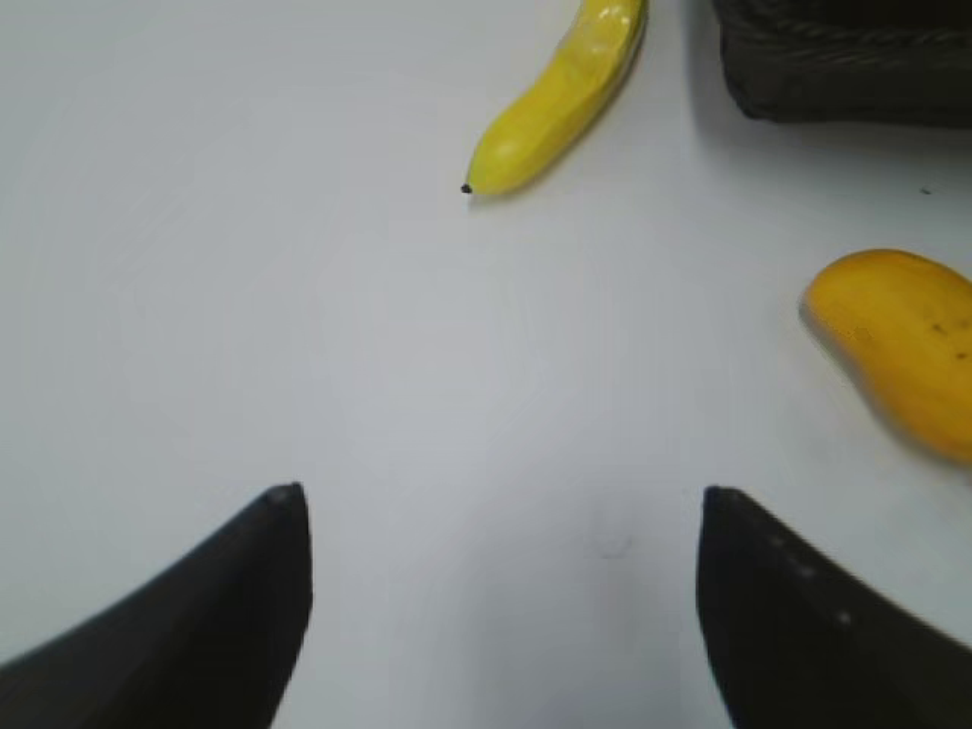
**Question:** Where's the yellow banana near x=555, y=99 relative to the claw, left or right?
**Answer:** Right, no doubt.

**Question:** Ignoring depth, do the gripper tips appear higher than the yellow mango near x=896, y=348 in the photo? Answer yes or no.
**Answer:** No.

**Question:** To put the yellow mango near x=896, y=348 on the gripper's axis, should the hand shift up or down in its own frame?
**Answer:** The gripper should go down.

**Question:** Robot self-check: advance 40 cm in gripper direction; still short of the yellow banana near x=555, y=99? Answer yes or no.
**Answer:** No.

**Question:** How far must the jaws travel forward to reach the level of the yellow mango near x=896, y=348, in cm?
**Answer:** About 19.8 cm along the axis.

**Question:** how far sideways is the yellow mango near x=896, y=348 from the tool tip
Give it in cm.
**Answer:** 16.9 cm right, approximately.

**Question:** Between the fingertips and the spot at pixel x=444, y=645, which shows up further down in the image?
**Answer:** In the image, the spot at pixel x=444, y=645 appears further down.

